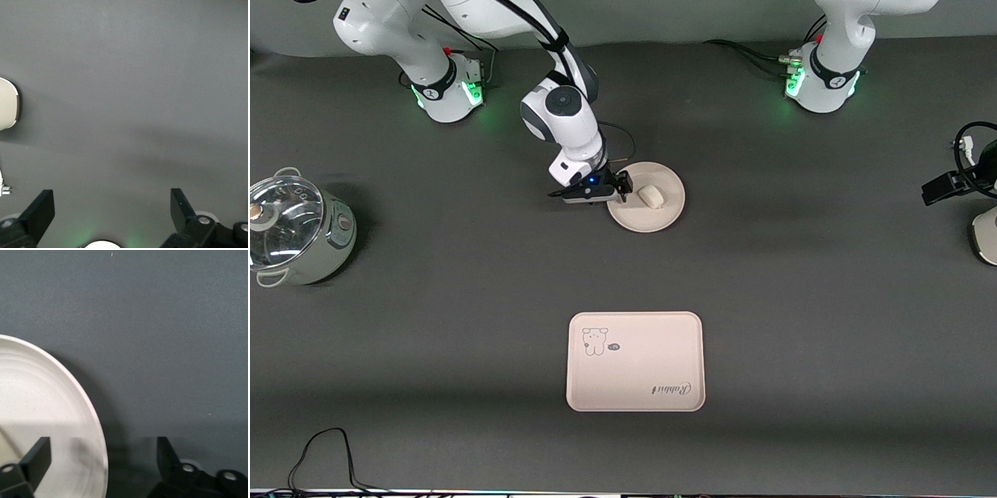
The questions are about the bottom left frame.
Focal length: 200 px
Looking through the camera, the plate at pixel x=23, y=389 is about 16.9 cm away.
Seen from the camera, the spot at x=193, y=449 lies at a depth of 16.2 cm.
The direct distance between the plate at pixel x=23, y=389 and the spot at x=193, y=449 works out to 15.1 cm.
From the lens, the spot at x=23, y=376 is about 16.8 cm away.
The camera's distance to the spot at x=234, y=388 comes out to 15.8 cm.
